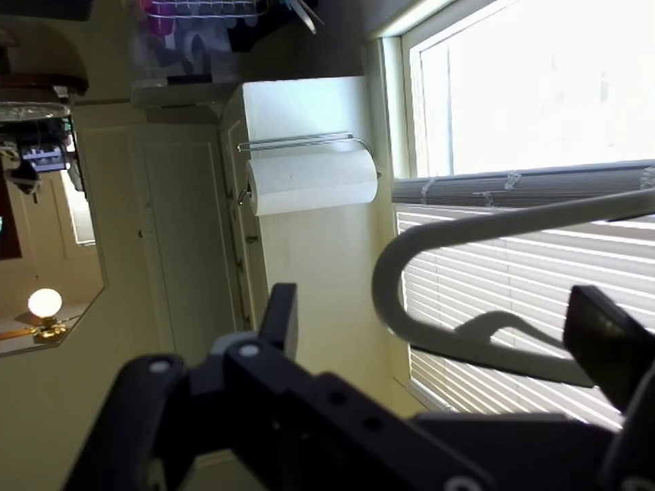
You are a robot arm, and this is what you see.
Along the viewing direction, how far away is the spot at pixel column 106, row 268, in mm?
2050 millimetres.
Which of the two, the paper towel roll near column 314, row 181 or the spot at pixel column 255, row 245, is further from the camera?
The spot at pixel column 255, row 245.
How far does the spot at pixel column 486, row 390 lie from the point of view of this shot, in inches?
39.6 inches.
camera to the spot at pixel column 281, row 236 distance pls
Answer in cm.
127.4 centimetres.
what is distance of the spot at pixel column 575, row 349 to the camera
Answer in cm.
15.2 centimetres.
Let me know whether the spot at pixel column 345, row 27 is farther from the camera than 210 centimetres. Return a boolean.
False
